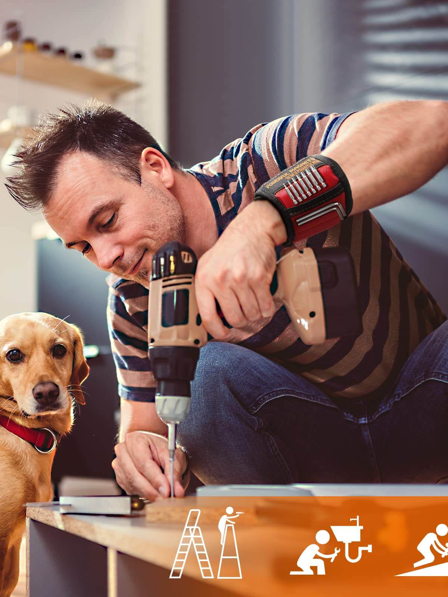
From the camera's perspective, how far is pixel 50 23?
2.72m

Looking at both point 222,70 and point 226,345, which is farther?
point 222,70

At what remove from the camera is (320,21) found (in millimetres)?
2031

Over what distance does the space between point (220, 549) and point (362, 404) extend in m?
0.61

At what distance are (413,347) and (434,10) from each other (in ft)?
4.01

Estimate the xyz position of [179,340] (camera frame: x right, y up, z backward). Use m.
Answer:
(-0.06, -0.06, -0.73)

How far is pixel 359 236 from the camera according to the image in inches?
45.3

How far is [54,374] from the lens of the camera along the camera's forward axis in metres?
1.05

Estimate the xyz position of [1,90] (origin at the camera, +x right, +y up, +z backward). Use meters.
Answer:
(-0.95, 0.89, -2.33)

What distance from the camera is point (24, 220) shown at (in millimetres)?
1280

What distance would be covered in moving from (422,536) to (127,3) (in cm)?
291

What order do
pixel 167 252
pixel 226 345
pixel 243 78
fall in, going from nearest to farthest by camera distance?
pixel 167 252 → pixel 226 345 → pixel 243 78

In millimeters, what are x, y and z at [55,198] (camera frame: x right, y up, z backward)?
(-310, 185, -1003)

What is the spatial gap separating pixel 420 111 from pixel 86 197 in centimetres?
60

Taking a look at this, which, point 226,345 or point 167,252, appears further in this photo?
point 226,345

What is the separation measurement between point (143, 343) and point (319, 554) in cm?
66

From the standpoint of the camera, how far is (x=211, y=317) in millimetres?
724

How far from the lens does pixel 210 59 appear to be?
2.52 metres

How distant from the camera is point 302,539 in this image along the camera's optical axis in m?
0.69

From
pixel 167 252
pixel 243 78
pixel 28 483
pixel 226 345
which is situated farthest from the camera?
pixel 243 78

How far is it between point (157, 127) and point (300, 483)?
2.33 metres

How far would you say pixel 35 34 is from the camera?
2611 millimetres
